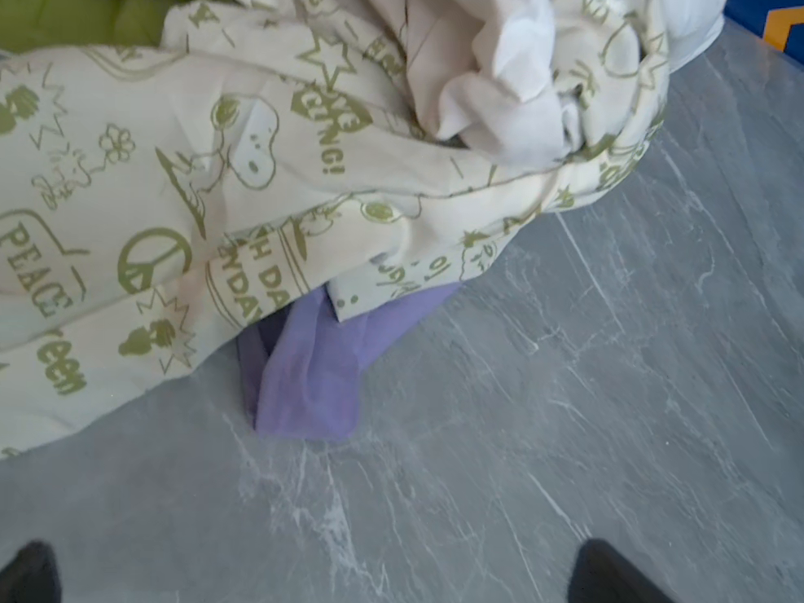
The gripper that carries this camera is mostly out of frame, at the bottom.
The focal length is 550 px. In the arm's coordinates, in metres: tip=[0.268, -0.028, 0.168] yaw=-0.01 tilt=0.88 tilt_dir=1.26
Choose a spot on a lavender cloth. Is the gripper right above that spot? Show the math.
Lavender cloth: at (309, 356)
Spot straight below the gripper: (192, 524)
Offset right in the picture ≈ 0.037 m
Offset up in the picture ≈ 0.061 m
Picture right, in the arm's axes = (cos(yaw), sin(yaw)) = (cos(-0.01), sin(-0.01)) = (1.000, -0.010)
Picture up, in the arm's axes = (-sin(yaw), cos(yaw)) = (0.010, 1.000)
Move = offset right × picture right + offset up × picture up = 0.037 × (1.000, -0.010) + 0.061 × (0.010, 1.000) = (0.038, 0.061) m
New position = tip + move = (0.268, -0.028) + (0.038, 0.061) = (0.306, 0.033) m
Length of the move = √(0.038² + 0.061²) = 0.072 m
Lined up (within 0.02 m)? 0.072 ≥ 0.02, so no
